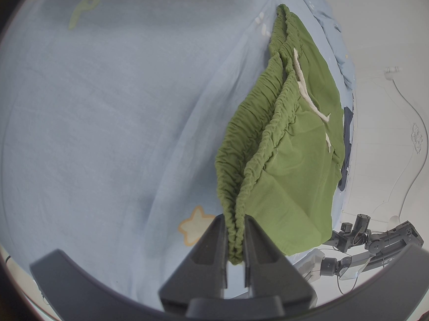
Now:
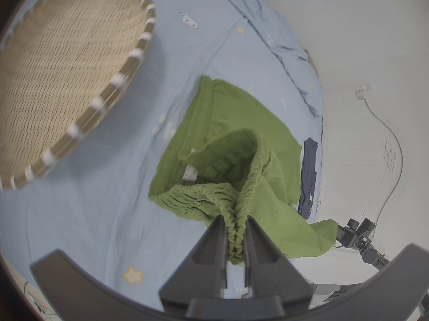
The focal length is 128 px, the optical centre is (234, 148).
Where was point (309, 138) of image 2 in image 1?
[347, 107]
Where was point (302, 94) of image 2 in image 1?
[338, 63]
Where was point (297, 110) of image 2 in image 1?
[337, 75]
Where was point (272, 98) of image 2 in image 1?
[323, 53]
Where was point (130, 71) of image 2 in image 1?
moved
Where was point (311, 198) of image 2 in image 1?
[347, 169]
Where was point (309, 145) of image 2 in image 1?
[347, 113]
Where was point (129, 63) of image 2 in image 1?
moved
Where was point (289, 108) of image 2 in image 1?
[333, 70]
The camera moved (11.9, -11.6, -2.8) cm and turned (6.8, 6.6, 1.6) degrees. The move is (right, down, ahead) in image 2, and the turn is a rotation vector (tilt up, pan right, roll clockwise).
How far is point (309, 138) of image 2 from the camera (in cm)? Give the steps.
Same point in image 1: (347, 107)
Lens distortion: too large to triangulate
Depth by eye ~ 65.4 cm
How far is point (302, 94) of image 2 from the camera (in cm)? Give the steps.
Same point in image 1: (338, 63)
Lens distortion: too large to triangulate
Depth by eye ~ 65.7 cm
